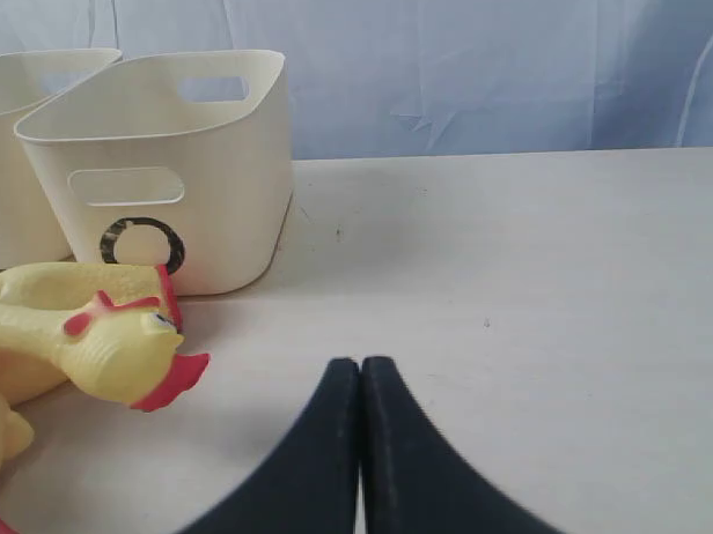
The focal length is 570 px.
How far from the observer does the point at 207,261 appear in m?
0.442

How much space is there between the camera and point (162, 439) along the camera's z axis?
35.3 centimetres

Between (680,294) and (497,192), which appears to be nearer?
(680,294)

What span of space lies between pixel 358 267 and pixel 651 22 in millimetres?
510

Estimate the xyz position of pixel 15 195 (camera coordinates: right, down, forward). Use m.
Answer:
(-0.284, -0.060, 0.480)

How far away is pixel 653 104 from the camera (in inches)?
29.54

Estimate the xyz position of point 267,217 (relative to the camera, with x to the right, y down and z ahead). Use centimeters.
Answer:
(-7.4, -4.1, 47.6)

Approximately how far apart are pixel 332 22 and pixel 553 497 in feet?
2.075

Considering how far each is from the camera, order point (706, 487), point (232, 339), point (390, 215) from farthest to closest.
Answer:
point (390, 215), point (232, 339), point (706, 487)

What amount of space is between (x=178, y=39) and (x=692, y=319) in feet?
2.296

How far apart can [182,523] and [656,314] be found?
34.3 centimetres

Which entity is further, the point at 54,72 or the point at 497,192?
the point at 54,72

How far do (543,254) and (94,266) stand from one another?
357mm

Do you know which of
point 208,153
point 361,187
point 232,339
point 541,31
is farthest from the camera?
point 541,31

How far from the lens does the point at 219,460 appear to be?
1.108 feet

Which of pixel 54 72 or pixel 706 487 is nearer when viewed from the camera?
pixel 706 487

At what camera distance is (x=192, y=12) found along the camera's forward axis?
29.63 inches

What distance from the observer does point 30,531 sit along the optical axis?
0.309m

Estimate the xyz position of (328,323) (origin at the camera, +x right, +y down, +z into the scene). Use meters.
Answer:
(-0.021, 0.042, 0.433)

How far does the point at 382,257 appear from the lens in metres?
0.507

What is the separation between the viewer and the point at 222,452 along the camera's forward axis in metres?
0.342

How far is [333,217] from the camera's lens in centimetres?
57.4
